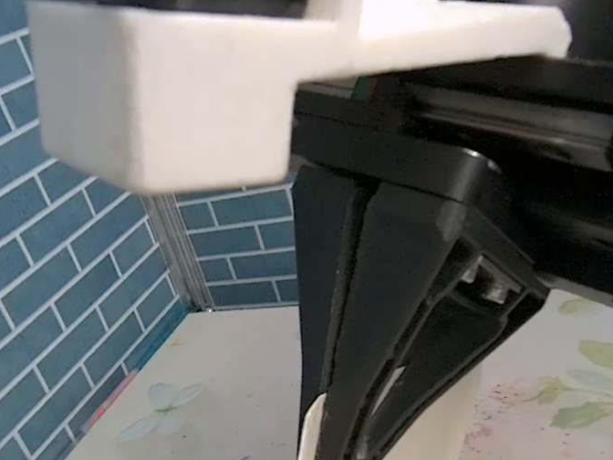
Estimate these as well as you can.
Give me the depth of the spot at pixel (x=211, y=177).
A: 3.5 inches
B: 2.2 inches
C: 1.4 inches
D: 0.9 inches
A
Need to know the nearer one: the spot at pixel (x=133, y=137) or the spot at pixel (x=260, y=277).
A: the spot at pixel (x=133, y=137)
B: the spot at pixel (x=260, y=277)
A
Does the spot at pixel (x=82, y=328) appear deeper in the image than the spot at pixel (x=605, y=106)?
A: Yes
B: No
A
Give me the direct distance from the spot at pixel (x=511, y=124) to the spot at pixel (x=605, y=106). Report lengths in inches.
0.7 inches.
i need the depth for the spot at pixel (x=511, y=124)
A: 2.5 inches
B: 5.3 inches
B
